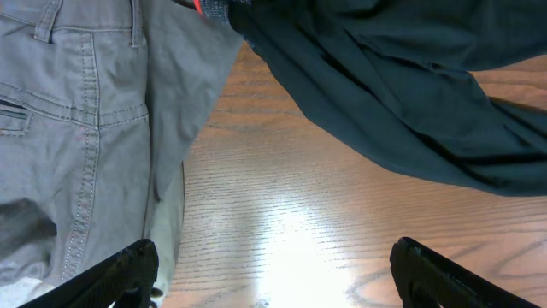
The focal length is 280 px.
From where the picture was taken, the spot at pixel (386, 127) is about 29.7 cm away.
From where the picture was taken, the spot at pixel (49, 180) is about 20.5 cm away.
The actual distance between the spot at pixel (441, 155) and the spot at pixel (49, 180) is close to 37.3 cm.
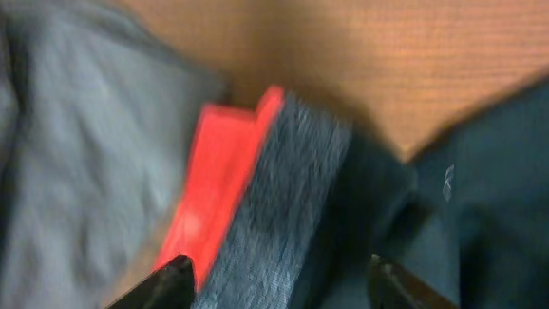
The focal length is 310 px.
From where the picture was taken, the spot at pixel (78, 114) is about 14.7 cm away.
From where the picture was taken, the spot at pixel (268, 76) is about 18.3 cm away.
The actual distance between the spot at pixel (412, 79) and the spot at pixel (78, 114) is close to 18.3 cm.
